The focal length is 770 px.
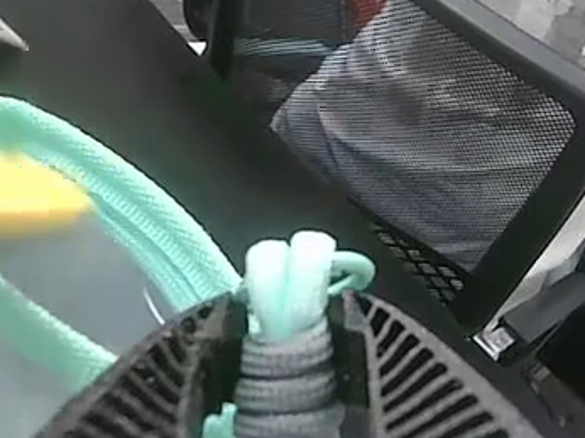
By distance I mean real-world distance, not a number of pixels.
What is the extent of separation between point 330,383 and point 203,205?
16.64 inches

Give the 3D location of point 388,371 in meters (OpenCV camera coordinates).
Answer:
(0.012, 0.020, 0.099)

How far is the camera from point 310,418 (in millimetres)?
113

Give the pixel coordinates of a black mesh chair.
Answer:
[406,115]

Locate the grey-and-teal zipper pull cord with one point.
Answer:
(288, 415)

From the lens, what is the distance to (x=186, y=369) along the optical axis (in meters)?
0.102

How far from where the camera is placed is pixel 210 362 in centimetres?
10.6

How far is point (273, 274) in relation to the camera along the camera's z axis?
116 millimetres

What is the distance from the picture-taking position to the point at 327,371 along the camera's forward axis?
0.378 ft

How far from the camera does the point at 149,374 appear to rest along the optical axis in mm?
102

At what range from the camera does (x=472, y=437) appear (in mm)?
88

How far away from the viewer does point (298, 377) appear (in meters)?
0.113

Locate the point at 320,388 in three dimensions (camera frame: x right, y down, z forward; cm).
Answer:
(0.4, 2.5, 11.3)
